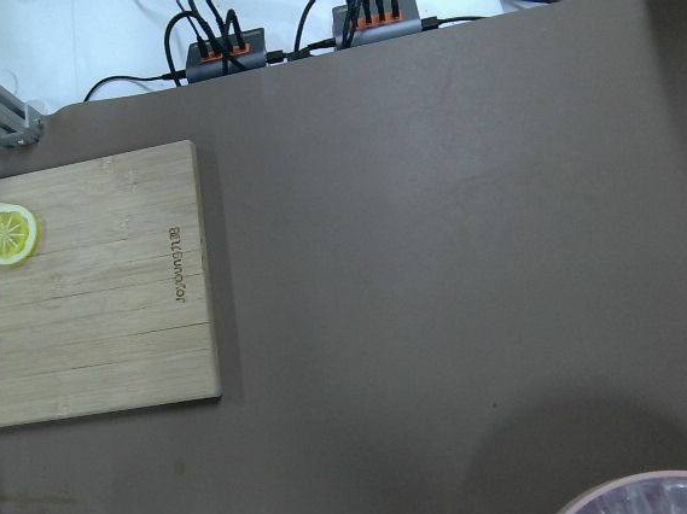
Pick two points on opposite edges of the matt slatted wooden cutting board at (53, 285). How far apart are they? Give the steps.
Real size ≈ 23.8 cm
Opposite edges: (39, 172), (71, 416)
Size in the image = √((71 - 39)² + (416 - 172)²) = 246 px
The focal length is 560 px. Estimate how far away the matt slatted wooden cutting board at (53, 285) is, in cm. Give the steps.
Depth = focal length × real size / size in the image = 560 × 23.8 / 246 = 54.2 cm
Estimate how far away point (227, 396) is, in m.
0.49
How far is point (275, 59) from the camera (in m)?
0.63
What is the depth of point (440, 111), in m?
0.51
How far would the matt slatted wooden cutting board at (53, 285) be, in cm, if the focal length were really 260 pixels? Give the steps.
Depth = focal length × real size / size in the image = 260 × 23.8 / 246 = 25.2 cm
